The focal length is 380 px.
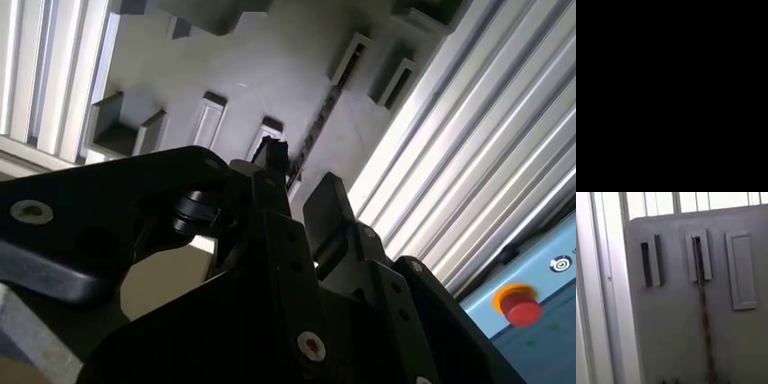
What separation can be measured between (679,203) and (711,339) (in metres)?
0.106

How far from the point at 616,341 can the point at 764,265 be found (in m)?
0.128

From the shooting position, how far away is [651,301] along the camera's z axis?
287 millimetres

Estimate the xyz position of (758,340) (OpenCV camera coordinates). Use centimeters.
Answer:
(6.6, 4.0, 28.4)

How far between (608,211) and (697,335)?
0.115 meters

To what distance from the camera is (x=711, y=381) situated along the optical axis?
11.27 inches

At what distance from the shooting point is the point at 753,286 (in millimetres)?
273

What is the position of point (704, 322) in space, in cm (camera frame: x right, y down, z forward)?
(2.5, 2.6, 28.4)

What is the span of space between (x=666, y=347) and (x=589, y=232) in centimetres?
10.4

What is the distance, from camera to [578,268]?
299 millimetres

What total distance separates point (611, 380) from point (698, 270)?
111mm

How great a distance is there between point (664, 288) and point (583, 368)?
0.090 meters

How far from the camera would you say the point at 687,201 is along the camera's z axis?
0.285m

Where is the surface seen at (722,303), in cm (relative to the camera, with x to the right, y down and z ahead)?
(3.8, 1.2, 28.3)

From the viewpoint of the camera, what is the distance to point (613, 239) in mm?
293

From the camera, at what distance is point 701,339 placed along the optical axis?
28.7 cm

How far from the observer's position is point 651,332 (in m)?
0.290

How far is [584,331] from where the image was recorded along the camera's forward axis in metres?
0.303
